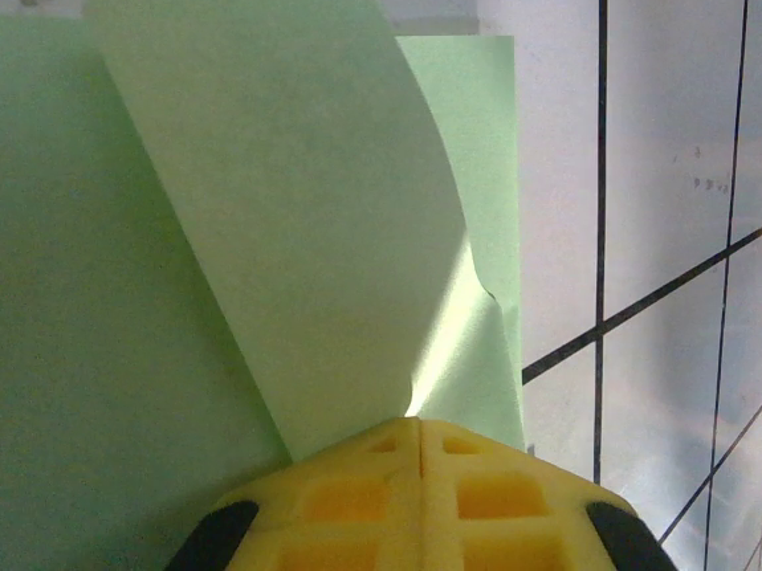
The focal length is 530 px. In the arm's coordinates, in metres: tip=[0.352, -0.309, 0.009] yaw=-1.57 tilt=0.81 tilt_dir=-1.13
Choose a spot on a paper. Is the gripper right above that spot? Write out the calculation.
Paper: at (265, 81)
Where the gripper would land: (406, 443)
Error right in the image ≈ -0.028 m
Error up in the image ≈ 0.059 m
Image right, in the arm's axes = (cos(yaw), sin(yaw)) = (cos(-1.57), sin(-1.57)) = (0.001, -1.000)
Image up, in the arm's axes = (-sin(yaw), cos(yaw)) = (1.000, 0.001)
Move = error right * image right + error up * image up = -0.028 * (0.001, -1.000) + 0.059 * (1.000, 0.001) = (0.059, 0.028) m
Goal = tip + move = (0.352, -0.309) + (0.059, 0.028) = (0.411, -0.281) m
Distance to move = sqrt(0.059^2 + 0.028^2) = 0.065 m
Lined up (within 0.02 m)? 0.065 >= 0.02, so no
